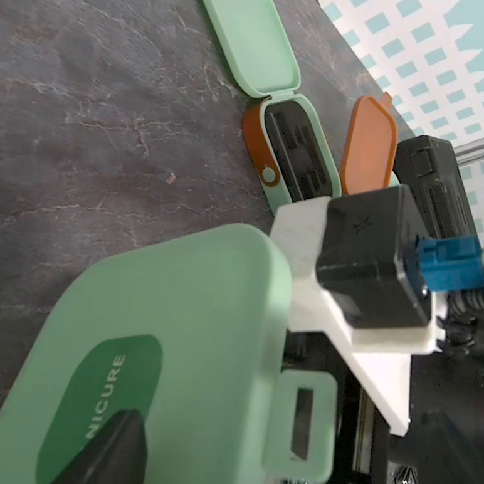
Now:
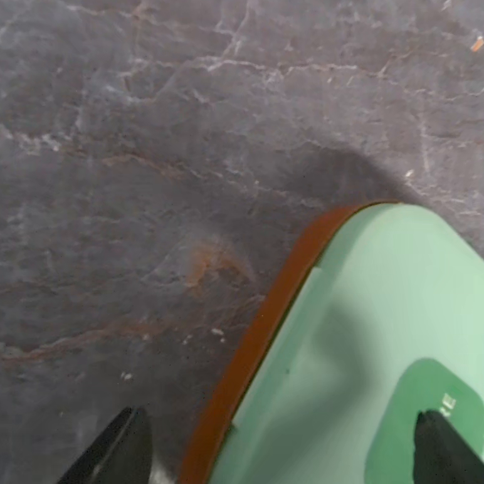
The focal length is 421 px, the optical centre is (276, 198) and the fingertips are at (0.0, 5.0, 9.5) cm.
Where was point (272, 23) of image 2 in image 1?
[4, 183]
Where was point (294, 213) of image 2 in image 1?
[32, 320]
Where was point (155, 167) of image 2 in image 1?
out of view
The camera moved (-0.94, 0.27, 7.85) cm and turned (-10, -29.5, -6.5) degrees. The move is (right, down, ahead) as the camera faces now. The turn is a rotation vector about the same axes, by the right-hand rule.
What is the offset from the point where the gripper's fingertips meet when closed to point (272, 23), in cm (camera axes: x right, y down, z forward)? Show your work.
In image 1: (4, 183)
Lens distortion: small, but non-square pixels can throw off triangulation
Estimated depth ≈ 13.3 cm
Right of the camera ≈ -0.1 cm
Down from the camera ≈ -5.2 cm
From the fingertips = (right, down, depth) - fingertips = (-0.1, -5.2, 13.3) - (0.0, 5.0, 9.5) = (-0.1, -10.2, 3.8) cm
Between the fingers? no
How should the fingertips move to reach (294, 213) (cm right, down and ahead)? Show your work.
In image 1: (32, 320)
Lens distortion: small
Without the rotation = (32, 320) rotated by (10, 29.5, 6.5) degrees = (269, 219)
Parallax in x = 269 - 294 = -25 px
Pixels from centre = 269 - 276 = -7 px
Depth = (focal length · move right - pixels from centre · move ahead) / parallax = (421 · (-0.94) - (-7) · 7.85) / (-25) = (-395.74 - (-54.95)) / (-25) = -340.79 / (-25) = 13.6 cm
Right of the camera = (x - centre x) · depth / focal length = (294 - 276) · 13.6 / 421 = 0.6 cm
Down from the camera = (y - centre y) · depth / focal length = (213 - 198) · 13.6 / 421 = 0.5 cm
From the fingertips = (right, down, depth) - fingertips = (0.6, 0.5, 13.6) - (0.0, 5.0, 9.5) = (0.6, -4.5, 4.1) cm
Between the fingers? no
